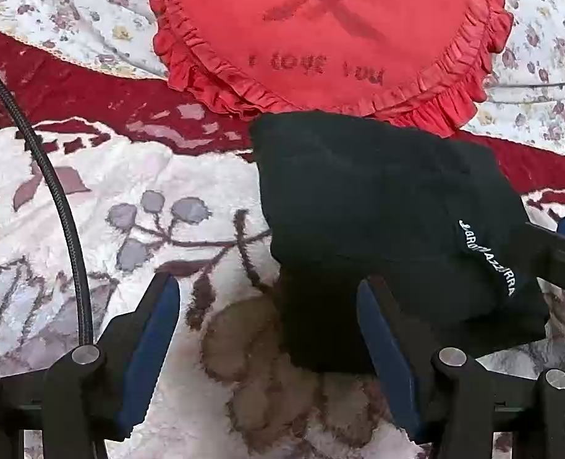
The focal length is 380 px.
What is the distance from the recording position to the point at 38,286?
0.219m

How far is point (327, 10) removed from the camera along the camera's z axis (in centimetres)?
32.2

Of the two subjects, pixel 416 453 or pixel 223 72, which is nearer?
pixel 416 453

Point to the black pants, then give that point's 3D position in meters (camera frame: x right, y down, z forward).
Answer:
[383,222], at (0.061, -0.004, 0.223)

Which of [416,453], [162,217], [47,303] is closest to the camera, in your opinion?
[416,453]

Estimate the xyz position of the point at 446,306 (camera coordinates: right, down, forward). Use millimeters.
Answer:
(93, 46, 202)

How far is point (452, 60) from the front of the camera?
350 millimetres

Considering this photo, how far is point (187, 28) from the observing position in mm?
345

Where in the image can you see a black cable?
[49, 172]

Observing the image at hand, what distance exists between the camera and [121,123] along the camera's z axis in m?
0.346

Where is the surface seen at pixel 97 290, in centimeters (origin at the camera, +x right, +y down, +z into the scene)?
(-11.9, 4.1, 22.4)

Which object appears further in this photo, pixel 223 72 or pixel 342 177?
pixel 223 72

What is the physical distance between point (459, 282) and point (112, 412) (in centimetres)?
19.9

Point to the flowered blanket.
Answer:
[161, 407]

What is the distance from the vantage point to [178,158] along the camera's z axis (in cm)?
30.5

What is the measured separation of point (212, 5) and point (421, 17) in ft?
0.714

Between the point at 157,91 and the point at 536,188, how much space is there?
1.393 ft

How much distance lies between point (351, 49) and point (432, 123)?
120 mm

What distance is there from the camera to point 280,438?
18.8 centimetres

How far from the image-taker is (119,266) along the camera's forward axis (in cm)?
23.7
